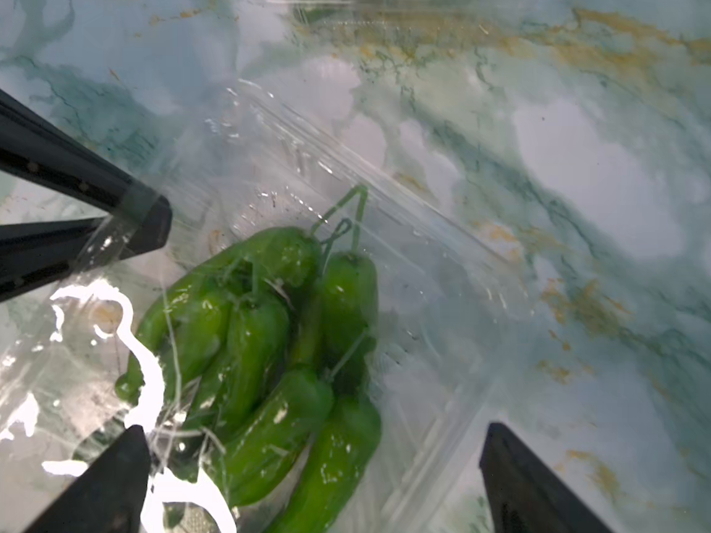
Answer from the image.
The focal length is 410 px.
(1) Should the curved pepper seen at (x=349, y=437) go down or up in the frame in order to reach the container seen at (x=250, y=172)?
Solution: up
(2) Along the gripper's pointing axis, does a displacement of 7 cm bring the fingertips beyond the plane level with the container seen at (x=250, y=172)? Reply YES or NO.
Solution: NO
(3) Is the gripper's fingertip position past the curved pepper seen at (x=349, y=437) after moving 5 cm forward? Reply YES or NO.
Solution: YES
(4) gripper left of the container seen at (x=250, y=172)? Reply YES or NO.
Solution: NO
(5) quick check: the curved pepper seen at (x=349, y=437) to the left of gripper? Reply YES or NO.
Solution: NO
